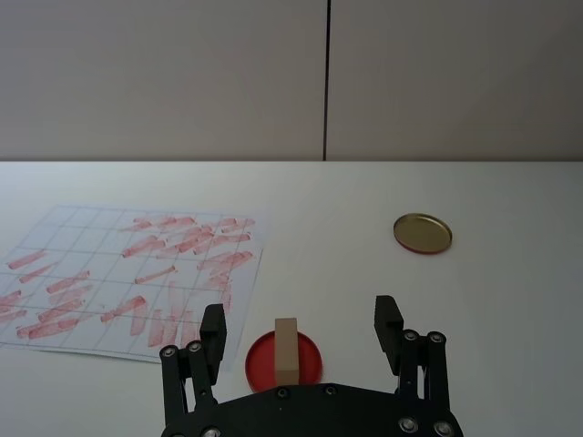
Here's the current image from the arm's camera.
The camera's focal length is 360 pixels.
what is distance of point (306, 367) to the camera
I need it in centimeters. 31.5 centimeters.
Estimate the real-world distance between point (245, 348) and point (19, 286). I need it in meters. 0.261 meters.
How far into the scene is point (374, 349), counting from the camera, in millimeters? 330 millimeters.
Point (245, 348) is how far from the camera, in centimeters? 33.4 centimeters.
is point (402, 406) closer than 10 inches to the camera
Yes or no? Yes.
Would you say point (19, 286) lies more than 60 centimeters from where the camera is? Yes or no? No.
